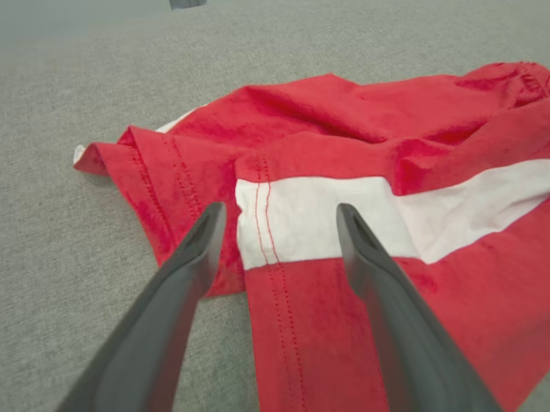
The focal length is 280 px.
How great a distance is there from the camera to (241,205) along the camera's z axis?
13.1cm

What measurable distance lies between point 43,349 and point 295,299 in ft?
0.382

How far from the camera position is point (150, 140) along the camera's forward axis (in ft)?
0.450

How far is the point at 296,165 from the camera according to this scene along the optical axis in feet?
0.443

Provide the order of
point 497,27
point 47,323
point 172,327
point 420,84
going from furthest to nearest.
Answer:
point 497,27, point 420,84, point 47,323, point 172,327

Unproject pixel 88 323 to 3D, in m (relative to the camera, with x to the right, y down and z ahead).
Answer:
(-0.087, 0.055, 0.129)

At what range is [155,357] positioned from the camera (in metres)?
0.059

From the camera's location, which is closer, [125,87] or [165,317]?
[165,317]

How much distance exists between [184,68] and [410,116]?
0.175 m

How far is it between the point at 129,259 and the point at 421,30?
12.87 inches

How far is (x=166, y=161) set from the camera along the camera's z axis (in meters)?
0.136

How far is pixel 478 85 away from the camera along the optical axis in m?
0.194

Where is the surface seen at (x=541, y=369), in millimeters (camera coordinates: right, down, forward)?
(113, 70, 116)

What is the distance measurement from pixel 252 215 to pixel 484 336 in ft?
0.338

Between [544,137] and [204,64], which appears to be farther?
[204,64]

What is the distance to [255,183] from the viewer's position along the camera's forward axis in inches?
5.33

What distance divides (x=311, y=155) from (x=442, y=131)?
0.299 ft

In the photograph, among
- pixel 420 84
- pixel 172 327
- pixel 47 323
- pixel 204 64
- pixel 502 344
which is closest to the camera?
pixel 172 327

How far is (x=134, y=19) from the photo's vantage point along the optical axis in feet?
0.884

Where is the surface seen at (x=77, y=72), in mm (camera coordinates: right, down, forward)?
(-160, -109, 218)

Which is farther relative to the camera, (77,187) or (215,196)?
(77,187)

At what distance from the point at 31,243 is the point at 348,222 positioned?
16.3cm

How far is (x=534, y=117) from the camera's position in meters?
0.125
